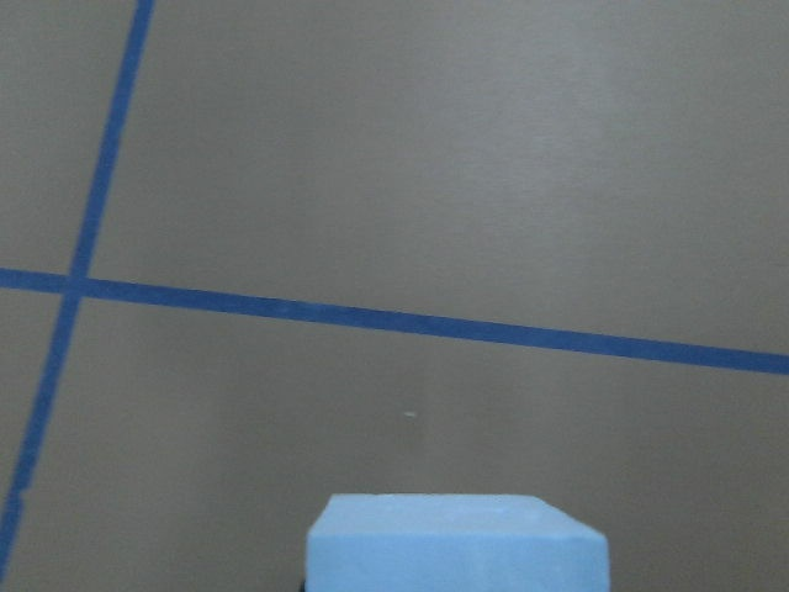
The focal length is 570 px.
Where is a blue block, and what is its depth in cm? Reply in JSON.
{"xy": [371, 543], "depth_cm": 11.4}
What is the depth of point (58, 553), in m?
0.275
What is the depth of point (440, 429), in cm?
29.1
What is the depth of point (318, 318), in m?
0.300
